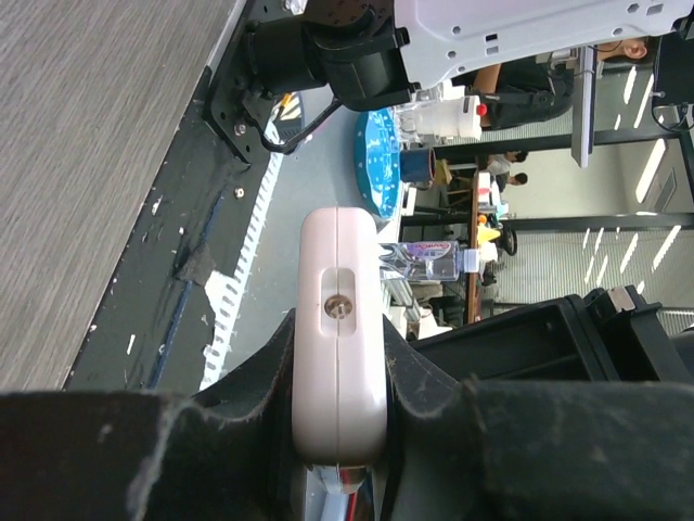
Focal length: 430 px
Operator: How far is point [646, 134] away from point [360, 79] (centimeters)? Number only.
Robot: 450.2
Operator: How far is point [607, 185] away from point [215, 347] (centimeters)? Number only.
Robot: 443.0
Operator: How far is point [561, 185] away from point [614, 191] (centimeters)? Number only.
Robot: 45.5
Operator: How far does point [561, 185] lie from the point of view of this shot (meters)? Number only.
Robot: 4.019
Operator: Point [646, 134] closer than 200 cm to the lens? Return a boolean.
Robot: False
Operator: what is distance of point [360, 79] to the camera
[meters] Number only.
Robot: 0.342
